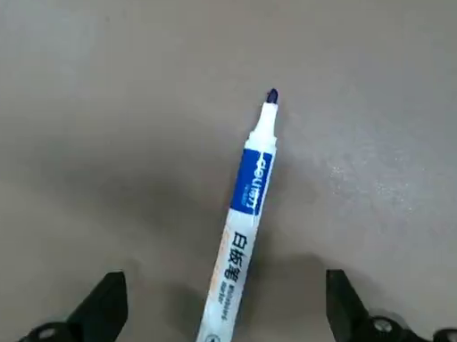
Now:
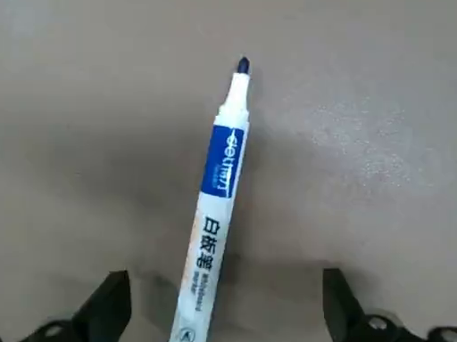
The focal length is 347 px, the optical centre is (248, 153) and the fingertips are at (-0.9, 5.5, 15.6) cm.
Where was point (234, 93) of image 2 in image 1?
[263, 121]
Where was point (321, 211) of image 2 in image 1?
[339, 230]
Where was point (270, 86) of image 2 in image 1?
[294, 116]
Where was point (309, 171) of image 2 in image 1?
[328, 193]
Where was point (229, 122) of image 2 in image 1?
[259, 146]
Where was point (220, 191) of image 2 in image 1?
[248, 209]
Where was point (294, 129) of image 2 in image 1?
[316, 155]
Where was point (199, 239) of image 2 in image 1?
[227, 252]
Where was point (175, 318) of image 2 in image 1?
[201, 326]
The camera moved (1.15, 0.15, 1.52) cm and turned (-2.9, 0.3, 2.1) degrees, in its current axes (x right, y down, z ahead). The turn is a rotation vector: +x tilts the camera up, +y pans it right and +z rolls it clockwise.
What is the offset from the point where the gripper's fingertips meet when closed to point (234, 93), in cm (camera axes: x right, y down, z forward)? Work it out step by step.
Match in image 1: (263, 121)
Lens distortion: small
Corrected for the turn = (263, 121) rotated by (2.9, -0.3, -2.1) degrees = (260, 103)
Shift in x = 260 − 234 = 26 px
Pixels from centre = 260 − 248 = 12 px
Depth = (focal length × move right − pixels from centre × move ahead) ÷ shift = (347 × 1.15 − 12 × 1.52) ÷ 26 = (399.05 − 18.24) ÷ 26 = 380.81 ÷ 26 = 14.6 cm
Right of the camera = (x − centre x) × depth ÷ focal length = (234 − 248) × 14.6 ÷ 347 = -0.6 cm
Down from the camera = (y − centre y) × depth ÷ focal length = (93 − 153) × 14.6 ÷ 347 = -2.5 cm
Offset = (right, down, depth) − fingertips = (-0.6, -2.5, 14.6) − (-0.9, 5.5, 15.6) = (0.3, -8.0, -1.0) cm
Between the fingers? no
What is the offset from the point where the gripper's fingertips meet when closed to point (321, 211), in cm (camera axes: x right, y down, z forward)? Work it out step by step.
Match in image 1: (339, 230)
Lens distortion: small
Corrected for the turn = (339, 230) rotated by (2.9, -0.3, -2.1) degrees = (339, 208)
Shift in x = 339 − 321 = 18 px
Pixels from centre = 339 − 248 = 91 px
Depth = (focal length × move right − pixels from centre × move ahead) ÷ shift = (347 × 1.15 − 91 × 1.52) ÷ 18 = (399.05 − 138.32) ÷ 18 = 260.73 ÷ 18 = 14.5 cm
Right of the camera = (x − centre x) × depth ÷ focal length = (321 − 248) × 14.5 ÷ 347 = 3.1 cm
Down from the camera = (y − centre y) × depth ÷ focal length = (211 − 153) × 14.5 ÷ 347 = 2.4 cm
Offset = (right, down, depth) − fingertips = (3.1, 2.4, 14.5) − (-0.9, 5.5, 15.6) = (4.0, -3.1, -1.1) cm
Between the fingers? no
